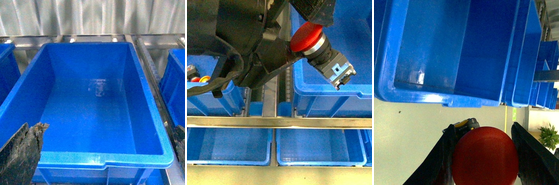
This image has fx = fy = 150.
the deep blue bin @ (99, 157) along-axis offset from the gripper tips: 85 millimeters
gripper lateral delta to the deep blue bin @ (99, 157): 2 millimeters to the left
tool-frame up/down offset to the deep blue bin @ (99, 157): 141 millimeters down
